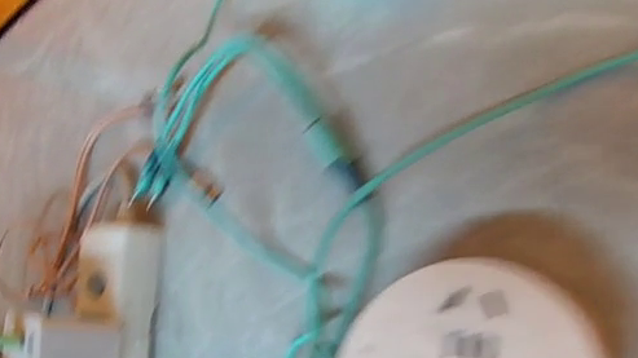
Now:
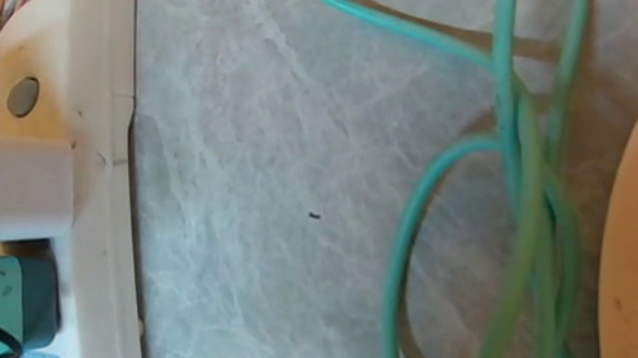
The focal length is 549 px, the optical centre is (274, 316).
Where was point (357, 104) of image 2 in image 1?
[272, 307]
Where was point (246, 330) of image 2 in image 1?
out of view
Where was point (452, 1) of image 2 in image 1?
[318, 255]
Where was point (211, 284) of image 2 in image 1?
out of view
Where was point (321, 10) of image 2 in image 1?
[261, 252]
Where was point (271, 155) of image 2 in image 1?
[233, 328]
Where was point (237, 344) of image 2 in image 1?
out of view
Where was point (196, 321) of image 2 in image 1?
out of view
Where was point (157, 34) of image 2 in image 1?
[182, 244]
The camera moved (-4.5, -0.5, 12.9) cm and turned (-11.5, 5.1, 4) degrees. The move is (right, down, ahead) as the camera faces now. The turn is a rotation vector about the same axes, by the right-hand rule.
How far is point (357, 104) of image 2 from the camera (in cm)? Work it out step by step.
Same point in image 1: (272, 307)
Lens distortion: too large to triangulate
Depth ~ 11.9 cm
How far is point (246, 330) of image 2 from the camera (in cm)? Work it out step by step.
Same point in image 1: out of view, so can't triangulate
Depth ~ 14.9 cm
